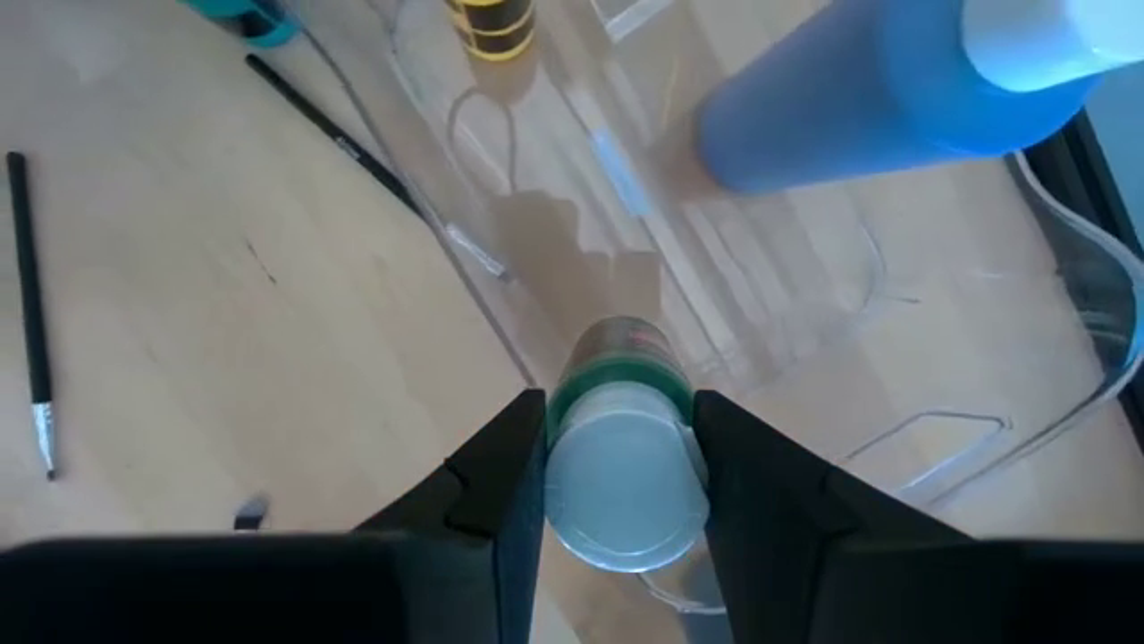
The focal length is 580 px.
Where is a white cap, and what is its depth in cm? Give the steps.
Location: (626, 473)
Opposite edges: (627, 381), (627, 571)
Size in the image = 571 - 381 = 190 px
True size ≈ 3.0 cm
Depth = focal length · true size / size in the image = 580 · 3.0 / 190 = 9.2 cm
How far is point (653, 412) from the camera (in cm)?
9.0
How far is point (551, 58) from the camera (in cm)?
24.6
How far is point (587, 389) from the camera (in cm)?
10.4
